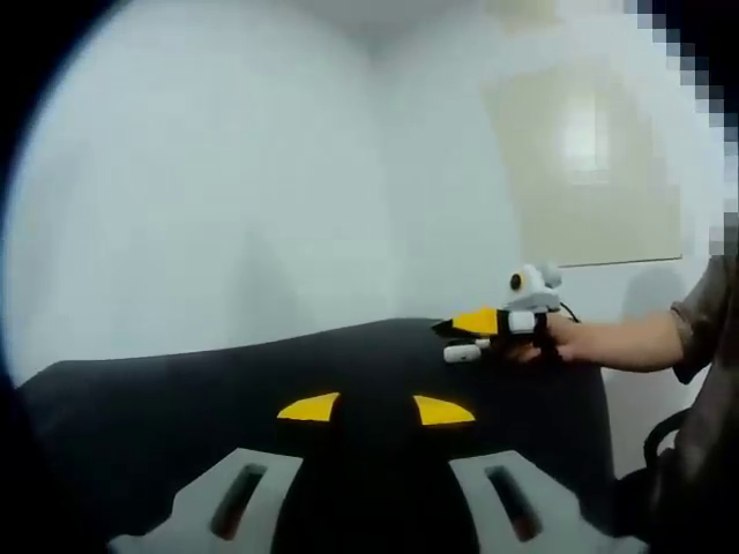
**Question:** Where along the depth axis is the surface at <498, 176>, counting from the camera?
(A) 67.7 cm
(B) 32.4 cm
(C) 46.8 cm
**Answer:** (A) 67.7 cm

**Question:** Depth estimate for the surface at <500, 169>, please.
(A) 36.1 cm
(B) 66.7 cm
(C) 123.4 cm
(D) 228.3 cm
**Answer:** (B) 66.7 cm

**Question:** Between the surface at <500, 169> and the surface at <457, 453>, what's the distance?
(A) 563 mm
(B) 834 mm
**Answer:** (B) 834 mm

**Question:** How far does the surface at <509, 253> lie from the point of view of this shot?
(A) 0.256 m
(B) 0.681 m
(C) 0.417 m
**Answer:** (B) 0.681 m

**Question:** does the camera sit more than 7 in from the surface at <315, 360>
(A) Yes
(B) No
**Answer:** (A) Yes

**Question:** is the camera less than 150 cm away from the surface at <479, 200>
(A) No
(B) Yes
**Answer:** (B) Yes

